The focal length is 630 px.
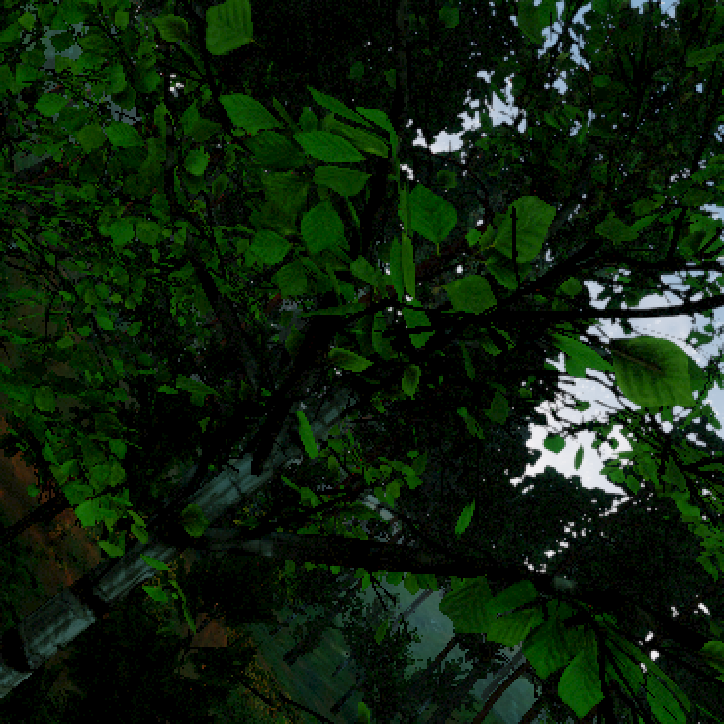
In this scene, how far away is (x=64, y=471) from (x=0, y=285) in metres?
24.8

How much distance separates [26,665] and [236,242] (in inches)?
243

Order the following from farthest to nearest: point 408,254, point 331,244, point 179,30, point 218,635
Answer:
point 218,635, point 179,30, point 331,244, point 408,254

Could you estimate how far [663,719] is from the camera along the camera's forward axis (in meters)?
2.88

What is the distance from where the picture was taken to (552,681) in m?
50.0

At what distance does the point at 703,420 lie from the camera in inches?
2226

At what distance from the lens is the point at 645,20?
39.8 metres

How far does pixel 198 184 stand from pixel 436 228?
2.69 meters

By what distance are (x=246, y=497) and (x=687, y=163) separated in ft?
131

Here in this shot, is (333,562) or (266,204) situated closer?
(266,204)

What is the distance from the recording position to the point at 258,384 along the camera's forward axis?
519 centimetres

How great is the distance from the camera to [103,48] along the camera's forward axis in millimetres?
4757

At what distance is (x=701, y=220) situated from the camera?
13.8ft

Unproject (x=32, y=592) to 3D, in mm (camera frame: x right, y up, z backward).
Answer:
(-8725, -5907, -18122)

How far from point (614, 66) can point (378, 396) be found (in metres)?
38.4

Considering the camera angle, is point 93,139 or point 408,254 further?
point 93,139

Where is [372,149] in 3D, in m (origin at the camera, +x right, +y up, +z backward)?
(0.05, 0.97, -2.74)

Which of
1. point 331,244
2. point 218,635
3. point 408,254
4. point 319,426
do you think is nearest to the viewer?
point 408,254

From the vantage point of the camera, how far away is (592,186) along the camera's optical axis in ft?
110

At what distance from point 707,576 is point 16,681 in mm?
61833

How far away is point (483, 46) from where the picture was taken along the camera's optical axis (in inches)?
1679

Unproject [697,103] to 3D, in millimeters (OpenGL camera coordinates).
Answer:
(21105, 16293, -37396)
